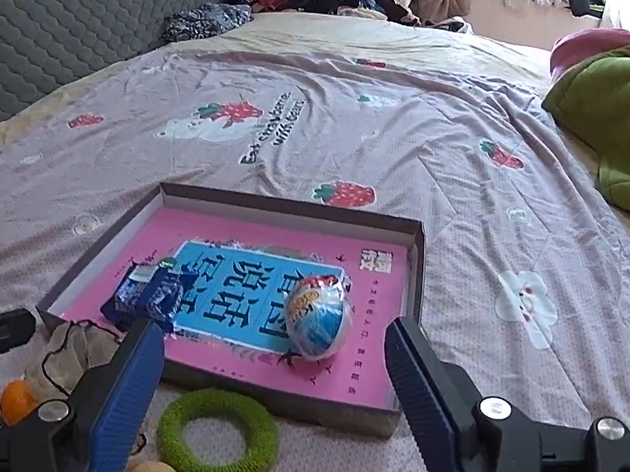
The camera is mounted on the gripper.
Operator: Does sliding the grey quilted headboard seen at (14, 27) across to the toy egg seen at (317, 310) bring it closer to the camera or take it farther from the camera?
Robot: closer
Operator: Is the toy egg too wide to fit in the gripper, which opens to 30mm?
Robot: yep
Operator: With the grey quilted headboard seen at (14, 27) as the reference, is the toy egg to its left or right in the image?
Robot: right
Operator: In the photo, compared with the toy egg, is the grey quilted headboard seen at (14, 27) down or up?
Robot: up
